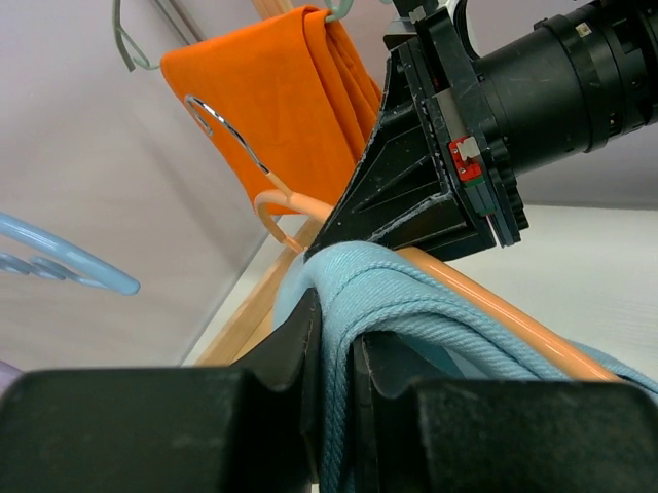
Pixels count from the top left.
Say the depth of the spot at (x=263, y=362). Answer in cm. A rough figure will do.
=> Approximately 8 centimetres.
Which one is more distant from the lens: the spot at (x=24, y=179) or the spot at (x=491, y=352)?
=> The spot at (x=24, y=179).
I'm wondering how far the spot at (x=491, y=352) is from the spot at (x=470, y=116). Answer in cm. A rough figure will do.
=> Approximately 9 centimetres.
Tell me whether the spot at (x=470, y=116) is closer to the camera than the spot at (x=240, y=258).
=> Yes.
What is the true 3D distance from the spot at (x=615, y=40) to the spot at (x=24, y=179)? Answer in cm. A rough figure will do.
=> Approximately 66 centimetres.
